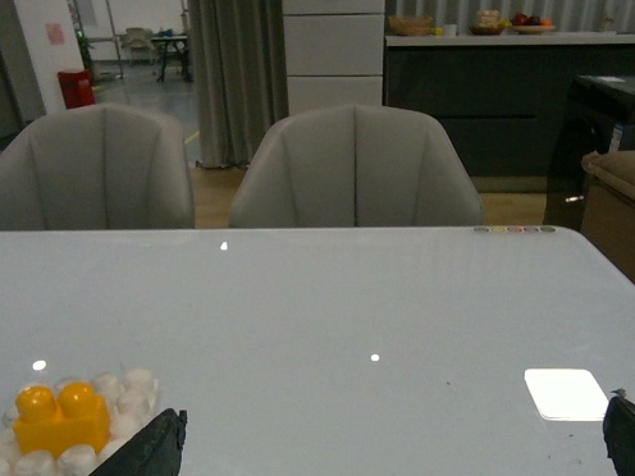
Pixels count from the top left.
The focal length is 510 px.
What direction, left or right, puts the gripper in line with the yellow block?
left

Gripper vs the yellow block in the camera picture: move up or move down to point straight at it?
down

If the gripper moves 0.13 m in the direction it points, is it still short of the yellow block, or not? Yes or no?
yes

